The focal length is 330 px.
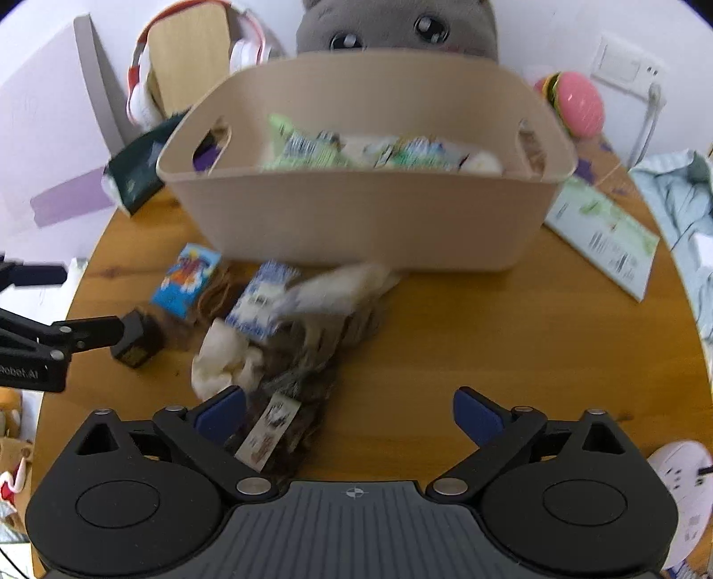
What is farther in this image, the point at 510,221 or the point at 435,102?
the point at 435,102

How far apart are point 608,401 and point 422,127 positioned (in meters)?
0.321

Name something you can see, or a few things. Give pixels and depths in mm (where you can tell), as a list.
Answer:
- green booklet (601,235)
- blue cartoon packet (187,278)
- small black box (135,340): 228 mm
- striped cloth (682,200)
- blue-white packet (261,298): 234 mm
- grey cat plush (396,31): 250 mm

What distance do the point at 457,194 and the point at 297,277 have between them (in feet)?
0.429

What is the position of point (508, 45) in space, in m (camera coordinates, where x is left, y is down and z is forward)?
(-0.211, -0.384, 0.329)

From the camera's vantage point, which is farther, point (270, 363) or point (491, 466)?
point (270, 363)

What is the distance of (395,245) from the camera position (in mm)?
229

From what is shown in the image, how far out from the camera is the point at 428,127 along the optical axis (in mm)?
315

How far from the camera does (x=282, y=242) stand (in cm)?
24.0

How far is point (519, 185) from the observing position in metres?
0.162

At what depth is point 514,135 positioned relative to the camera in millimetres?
269

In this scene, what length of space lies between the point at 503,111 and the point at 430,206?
18.7 centimetres

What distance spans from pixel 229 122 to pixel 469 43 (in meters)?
0.269

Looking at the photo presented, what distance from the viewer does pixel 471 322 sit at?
9.63 inches

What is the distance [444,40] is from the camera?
25.9 centimetres

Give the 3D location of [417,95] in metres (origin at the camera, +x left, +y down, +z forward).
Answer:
(-0.056, -0.220, 0.284)

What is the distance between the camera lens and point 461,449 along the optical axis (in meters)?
0.203

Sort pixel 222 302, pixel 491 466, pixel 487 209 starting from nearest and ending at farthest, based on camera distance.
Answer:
pixel 491 466 → pixel 487 209 → pixel 222 302
